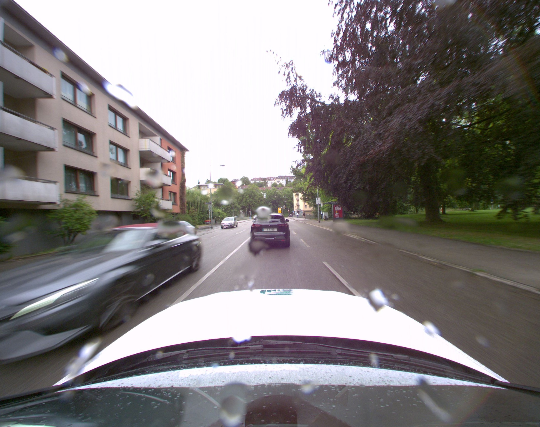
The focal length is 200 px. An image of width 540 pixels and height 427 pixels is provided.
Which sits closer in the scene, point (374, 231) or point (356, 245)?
point (356, 245)

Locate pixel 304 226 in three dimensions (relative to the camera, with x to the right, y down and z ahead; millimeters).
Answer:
(3628, 1621, 23574)

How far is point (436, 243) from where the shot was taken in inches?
331

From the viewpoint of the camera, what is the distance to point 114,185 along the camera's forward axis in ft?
61.2

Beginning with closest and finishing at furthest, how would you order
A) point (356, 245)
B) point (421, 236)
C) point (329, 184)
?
1. point (356, 245)
2. point (421, 236)
3. point (329, 184)

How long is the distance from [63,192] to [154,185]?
36.0ft

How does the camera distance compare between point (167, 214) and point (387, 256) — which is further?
point (167, 214)

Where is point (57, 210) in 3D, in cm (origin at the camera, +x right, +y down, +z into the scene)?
(-1264, -14, 1182)

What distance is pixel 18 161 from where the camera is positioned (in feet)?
34.5

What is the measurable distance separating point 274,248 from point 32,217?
12.9 meters

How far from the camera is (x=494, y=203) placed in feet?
30.1

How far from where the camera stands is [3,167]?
847 cm

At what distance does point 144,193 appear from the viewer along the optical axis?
69.7 ft

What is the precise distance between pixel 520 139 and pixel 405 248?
20.0ft

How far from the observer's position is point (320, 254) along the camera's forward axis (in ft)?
24.7

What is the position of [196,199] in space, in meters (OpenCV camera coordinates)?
(-15.38, -2.57, 40.48)

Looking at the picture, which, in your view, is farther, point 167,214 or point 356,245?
point 167,214

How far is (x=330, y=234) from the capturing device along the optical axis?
1404 cm

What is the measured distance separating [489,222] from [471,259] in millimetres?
13597

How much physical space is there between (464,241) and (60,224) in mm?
20305

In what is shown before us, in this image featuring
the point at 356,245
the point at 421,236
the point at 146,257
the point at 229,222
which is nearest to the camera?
the point at 146,257

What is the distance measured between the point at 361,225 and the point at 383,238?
27.5 ft

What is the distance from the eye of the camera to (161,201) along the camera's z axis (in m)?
21.3
